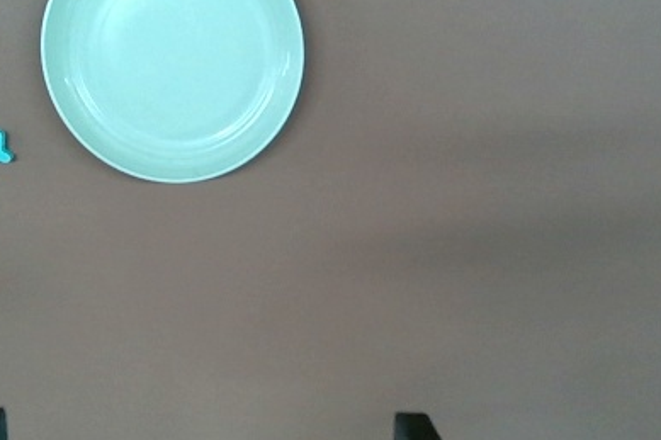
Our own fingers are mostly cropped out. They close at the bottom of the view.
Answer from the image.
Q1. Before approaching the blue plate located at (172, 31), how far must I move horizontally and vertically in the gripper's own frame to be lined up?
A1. Left: 0.047 m, up: 0.140 m.

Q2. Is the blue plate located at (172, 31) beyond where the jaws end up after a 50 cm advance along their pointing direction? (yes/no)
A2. No.

